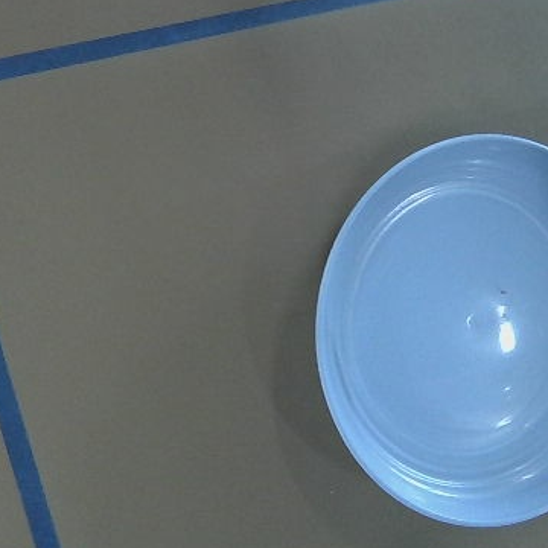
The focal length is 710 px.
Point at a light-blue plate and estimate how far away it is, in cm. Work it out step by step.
Location: (486, 324)
Edges: (484, 136), (484, 525)
Size in pixels = 525 - 136 = 389 px
Real size ≈ 16.7 cm
Distance = focal length * real size / size in pixels = 710 * 16.7 / 389 = 30.5 cm
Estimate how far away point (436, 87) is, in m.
0.307
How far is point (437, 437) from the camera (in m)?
0.308
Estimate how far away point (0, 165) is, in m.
0.257
